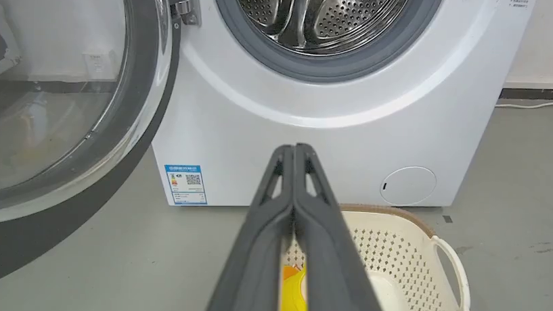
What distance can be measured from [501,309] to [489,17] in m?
0.495

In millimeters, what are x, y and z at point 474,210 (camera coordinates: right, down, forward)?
(454, 129, 734)

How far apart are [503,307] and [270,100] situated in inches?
21.61

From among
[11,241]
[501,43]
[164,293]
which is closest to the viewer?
[11,241]

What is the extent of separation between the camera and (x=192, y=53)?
1.709 ft

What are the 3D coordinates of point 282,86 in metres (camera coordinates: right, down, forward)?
(0.009, -0.116, 0.554)

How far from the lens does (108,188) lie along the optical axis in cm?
42.4

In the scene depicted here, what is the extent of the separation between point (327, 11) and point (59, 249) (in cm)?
79.3

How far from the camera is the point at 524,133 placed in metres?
0.955

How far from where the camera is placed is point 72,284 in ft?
2.053

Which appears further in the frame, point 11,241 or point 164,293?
point 164,293

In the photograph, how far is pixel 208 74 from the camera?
0.537 m

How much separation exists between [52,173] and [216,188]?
378 millimetres

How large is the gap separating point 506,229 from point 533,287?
0.446 ft

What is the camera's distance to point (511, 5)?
43.4cm

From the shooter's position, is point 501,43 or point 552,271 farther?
point 552,271

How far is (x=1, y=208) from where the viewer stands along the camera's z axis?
25.5 centimetres

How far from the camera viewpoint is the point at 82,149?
0.358m

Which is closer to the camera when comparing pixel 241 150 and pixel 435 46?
pixel 435 46

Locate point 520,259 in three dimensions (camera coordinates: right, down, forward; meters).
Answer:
(0.486, 0.212, 0.628)

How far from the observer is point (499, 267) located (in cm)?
61.9

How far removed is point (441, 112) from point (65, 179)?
0.541 metres

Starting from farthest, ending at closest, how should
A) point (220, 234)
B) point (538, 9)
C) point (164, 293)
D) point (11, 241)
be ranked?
point (538, 9)
point (220, 234)
point (164, 293)
point (11, 241)
